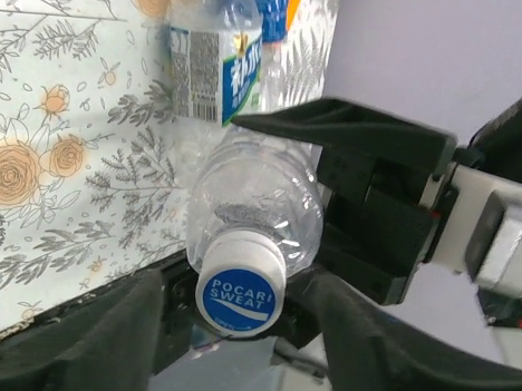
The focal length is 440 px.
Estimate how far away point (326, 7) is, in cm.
57.2
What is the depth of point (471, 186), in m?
0.24
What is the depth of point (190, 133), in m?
0.37
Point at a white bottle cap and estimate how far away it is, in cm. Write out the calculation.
Position in the image: (243, 275)
Edge pixels: (233, 337), (249, 231)
Span in pixels = √((249 − 233)² + (337 − 231)²) = 107 px
Actual span ≈ 3.7 cm
Distance from the camera = focal length × actual span / span in pixels = 440 × 3.7 / 107 = 15.2 cm
